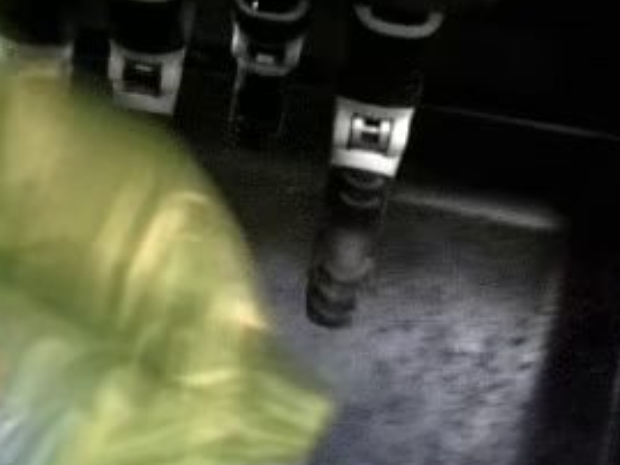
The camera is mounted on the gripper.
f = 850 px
The direct distance between the surface at 480,394 and the surface at 386,367 works out to 4 cm.
In camera coordinates, the surface at 386,367 has a depth of 32 cm.
From the viewpoint of this photo, the surface at 563,300 is 31 cm away.
Taking depth into account, the surface at 448,401 and the surface at 505,397 are 2 cm apart.
The image puts the surface at 448,401 at a depth of 31 cm.
Measured from the camera, the surface at 480,394 is 31 cm away.
